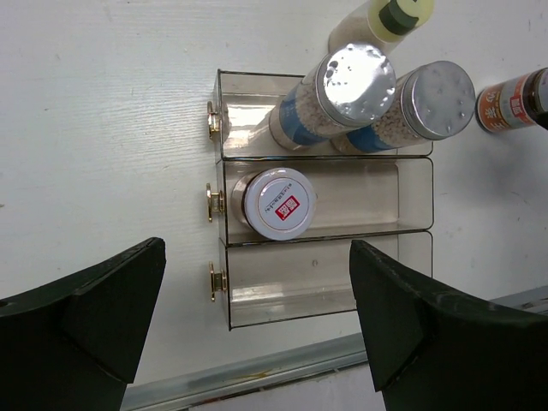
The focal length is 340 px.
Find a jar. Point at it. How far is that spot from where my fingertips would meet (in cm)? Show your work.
Where the fingertips would meet: at (255, 246), depth ≈ 14.9 cm
Jar: at (347, 92), depth ≈ 23.2 cm
Forward = object depth - fingertip depth = 23.2 - 14.9 = 8.3 cm
Right of the fingertips ≈ 6.1 cm
Down from the fingertips ≈ -9.8 cm
Straight-line distance = √(forward² + right² + down²) = √(8.3² + 6.1² + (-9.8)²) = 14.2 cm
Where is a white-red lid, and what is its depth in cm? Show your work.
Position in the image: (280, 196)
Edges: (272, 239), (286, 168)
Size in pixels = √((286 - 272)² + (239 - 168)²) = 72 px
Physical size ≈ 6.1 cm
Distance from the camera = focal length · physical size / size in pixels = 340 · 6.1 / 72 = 28.8 cm
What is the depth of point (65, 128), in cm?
32.8
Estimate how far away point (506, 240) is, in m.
0.462
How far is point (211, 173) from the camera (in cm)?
36.4
